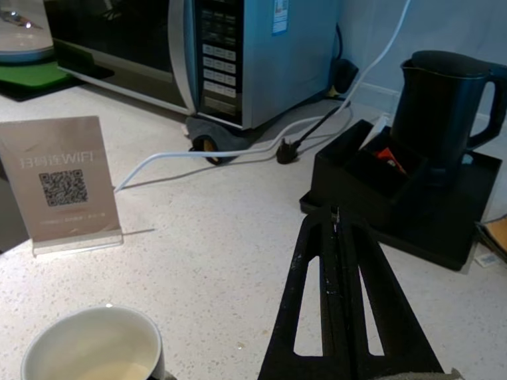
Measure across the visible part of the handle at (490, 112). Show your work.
Actual span ≈ 12.7 cm
Endpoints: (482, 143), (504, 66)
Span in the image = sqrt((504 - 482)^2 + (143 - 66)^2) = 80 px
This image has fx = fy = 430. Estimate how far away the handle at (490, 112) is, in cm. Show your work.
Depth = focal length * actual span / span in the image = 430 * 12.7 / 80 = 68.3 cm
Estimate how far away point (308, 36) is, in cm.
78.8
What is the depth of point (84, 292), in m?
0.455
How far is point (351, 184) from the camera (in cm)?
55.1
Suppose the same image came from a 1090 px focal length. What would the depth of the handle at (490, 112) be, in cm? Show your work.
Depth = focal length * actual span / span in the image = 1090 * 12.7 / 80 = 173.0 cm
